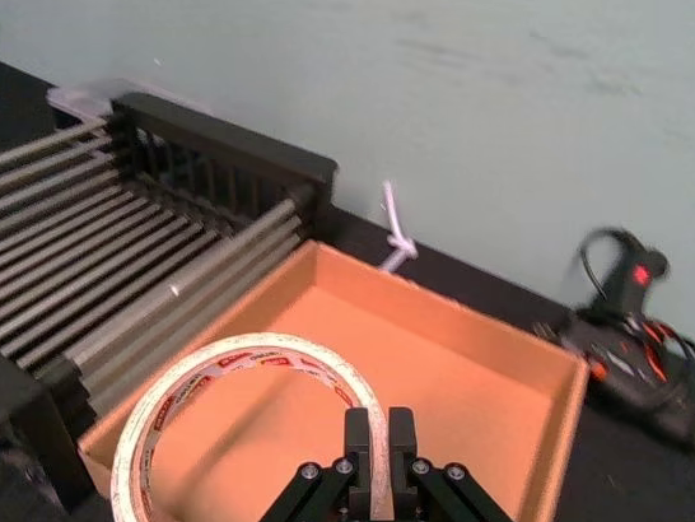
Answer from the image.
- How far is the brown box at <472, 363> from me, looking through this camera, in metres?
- ~0.337 metres
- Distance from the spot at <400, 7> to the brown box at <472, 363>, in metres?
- ~0.256 metres
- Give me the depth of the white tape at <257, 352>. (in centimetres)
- ~19.7 centimetres
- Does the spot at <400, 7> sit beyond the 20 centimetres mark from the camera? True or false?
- true
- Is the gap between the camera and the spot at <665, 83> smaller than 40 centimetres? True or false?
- true
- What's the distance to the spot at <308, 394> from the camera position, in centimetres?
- ~30.7 centimetres
